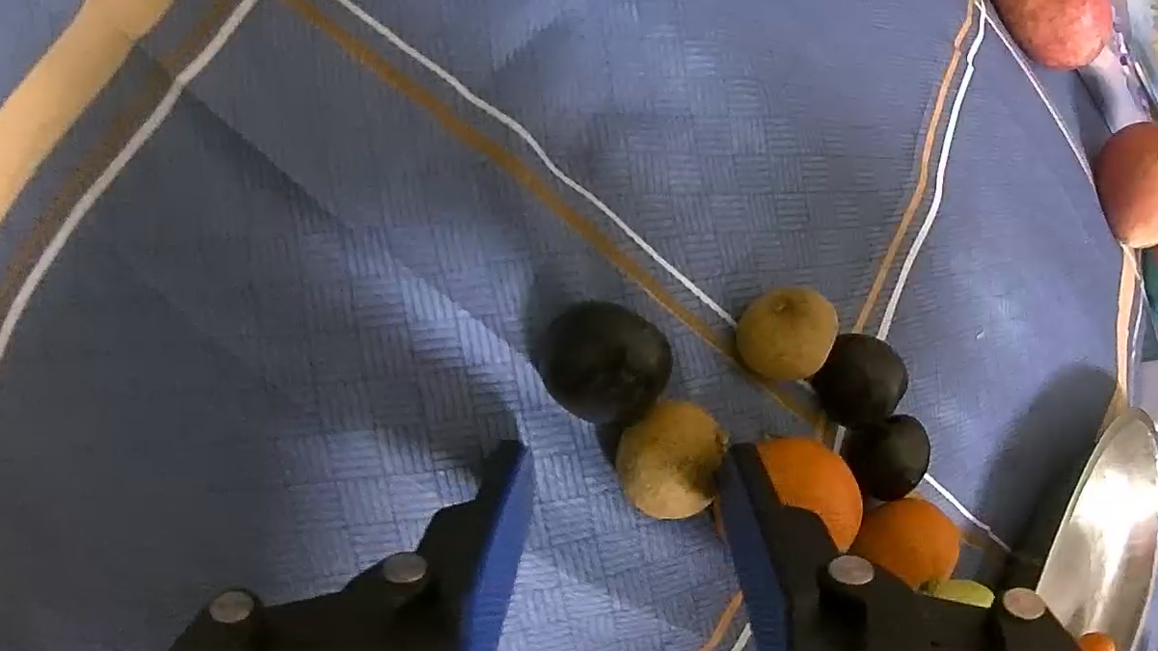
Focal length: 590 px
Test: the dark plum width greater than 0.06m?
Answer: no
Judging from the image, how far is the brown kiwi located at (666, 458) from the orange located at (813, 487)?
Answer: roughly 0.04m
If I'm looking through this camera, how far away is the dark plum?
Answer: roughly 0.12m
